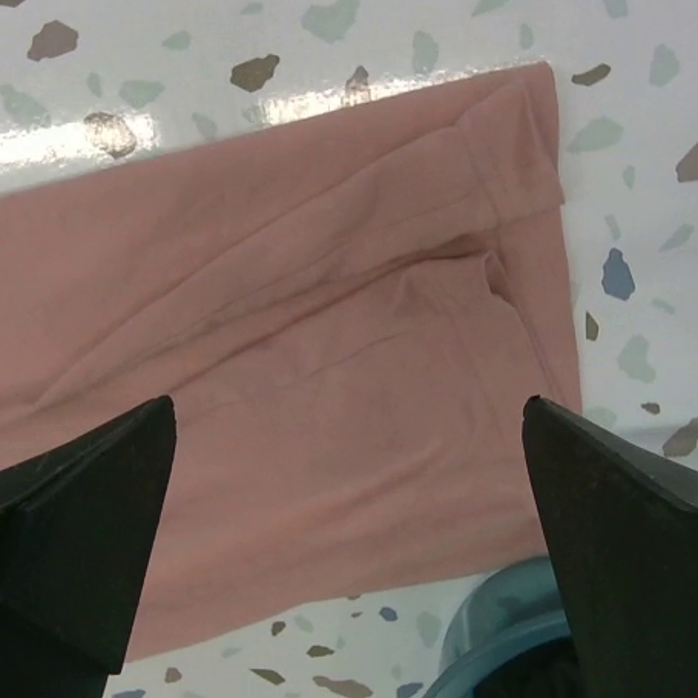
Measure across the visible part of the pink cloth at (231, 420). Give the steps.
True size ≈ 21.6 cm
Opposite edges: (165, 157), (279, 609)
Size in pixels = sqrt((279 - 165)^2 + (609 - 157)^2) = 466 px
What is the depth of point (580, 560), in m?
0.112
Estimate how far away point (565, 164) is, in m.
0.232
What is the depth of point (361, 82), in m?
0.226
